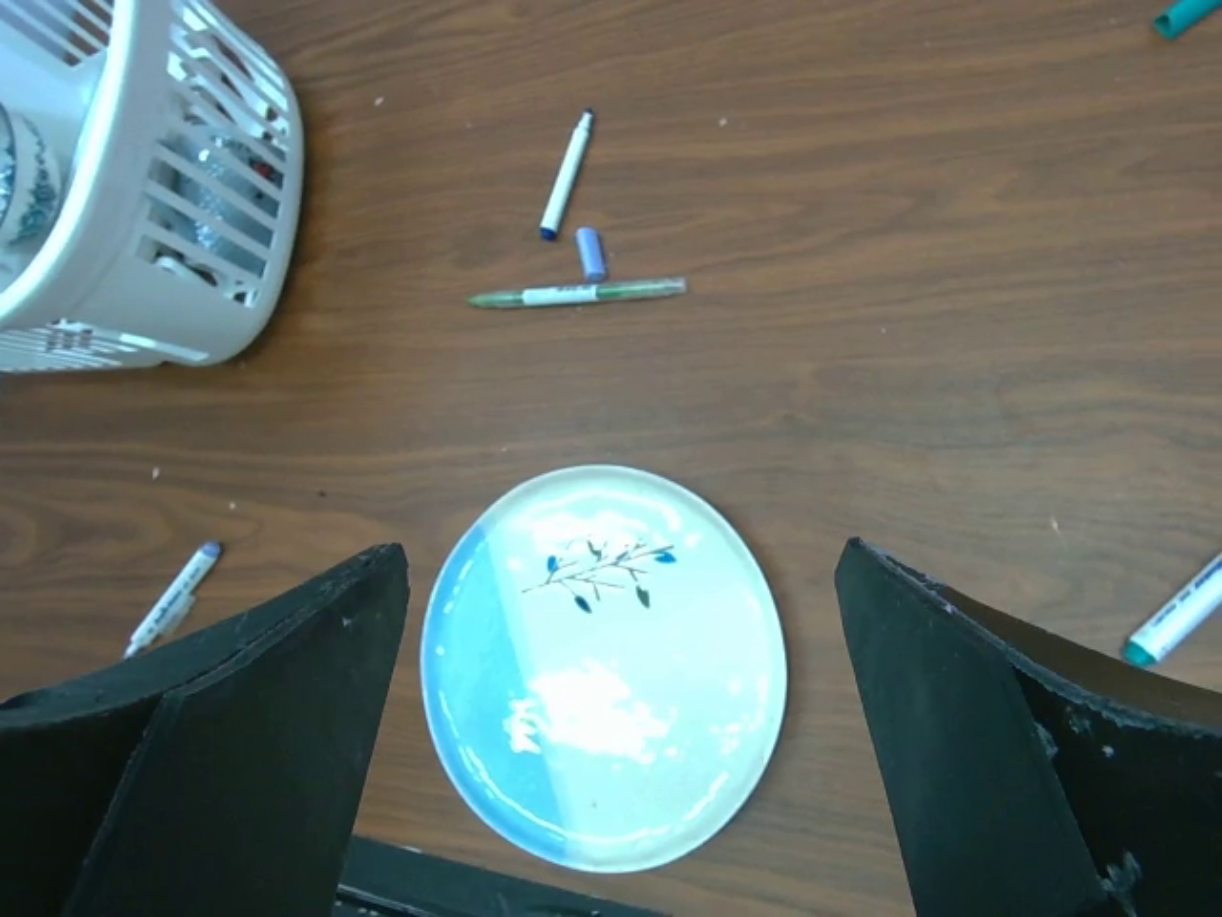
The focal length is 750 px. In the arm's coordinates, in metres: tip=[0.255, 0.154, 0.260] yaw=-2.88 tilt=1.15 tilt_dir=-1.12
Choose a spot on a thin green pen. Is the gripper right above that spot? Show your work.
Thin green pen: pixel (537, 297)
Where the gripper would land: (813, 613)
Offset right in the picture ≈ -0.151 m
Offset up in the picture ≈ 0.190 m
Picture right, in the arm's axes = (cos(yaw), sin(yaw)) = (cos(-2.88), sin(-2.88)) = (-0.966, -0.259)
Picture up, in the arm's axes = (-sin(yaw), cos(yaw)) = (0.259, -0.966)
Move = offset right × picture right + offset up × picture up = -0.151 × (-0.966, -0.259) + 0.190 × (0.259, -0.966) = (0.195, -0.144) m
Target = tip + move = (0.255, 0.154) + (0.195, -0.144) = (0.450, 0.010) m
Distance to move = √(0.195² + (-0.144)²) = 0.242 m
Lined up (within 0.02 m)? 0.242 ≥ 0.02, so no
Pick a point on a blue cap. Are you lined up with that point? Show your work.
Blue cap: pixel (587, 237)
Where the gripper would land: (813, 613)
Offset right in the picture ≈ -0.117 m
Offset up in the picture ≈ 0.221 m
Picture right, in the arm's axes = (cos(yaw), sin(yaw)) = (cos(-2.88), sin(-2.88)) = (-0.966, -0.259)
Picture up, in the arm's axes = (-sin(yaw), cos(yaw)) = (0.259, -0.966)
Move = offset right × picture right + offset up × picture up = -0.117 × (-0.966, -0.259) + 0.221 × (0.259, -0.966) = (0.170, -0.183) m
Target = tip + move = (0.255, 0.154) + (0.170, -0.183) = (0.425, -0.029) m
Distance to move = √(0.170² + (-0.183)²) = 0.250 m
Lined up (within 0.02 m)? 0.250 ≥ 0.02, so no
